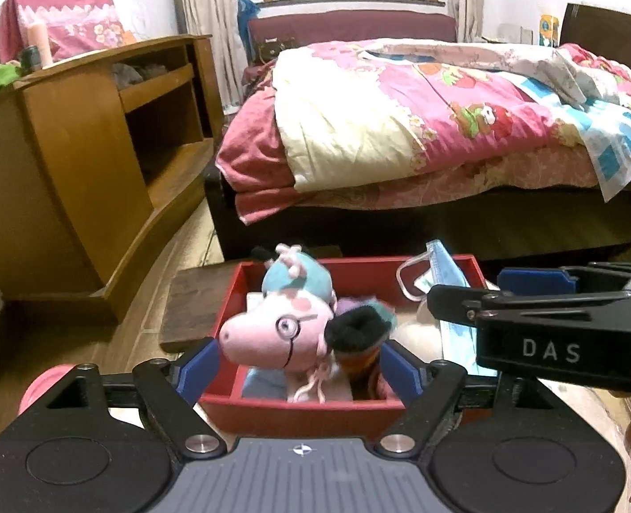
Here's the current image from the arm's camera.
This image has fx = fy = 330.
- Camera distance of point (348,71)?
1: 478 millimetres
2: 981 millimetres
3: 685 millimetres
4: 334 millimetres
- 3
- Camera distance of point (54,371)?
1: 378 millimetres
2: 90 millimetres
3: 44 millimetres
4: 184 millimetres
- 4
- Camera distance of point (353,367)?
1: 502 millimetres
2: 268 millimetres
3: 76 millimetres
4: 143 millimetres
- 2
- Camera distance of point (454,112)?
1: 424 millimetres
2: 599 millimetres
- 1
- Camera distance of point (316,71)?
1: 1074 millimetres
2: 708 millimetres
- 2
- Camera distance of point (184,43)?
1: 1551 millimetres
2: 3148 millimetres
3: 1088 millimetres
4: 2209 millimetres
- 3
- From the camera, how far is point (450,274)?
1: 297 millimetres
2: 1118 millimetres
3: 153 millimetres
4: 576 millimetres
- 1
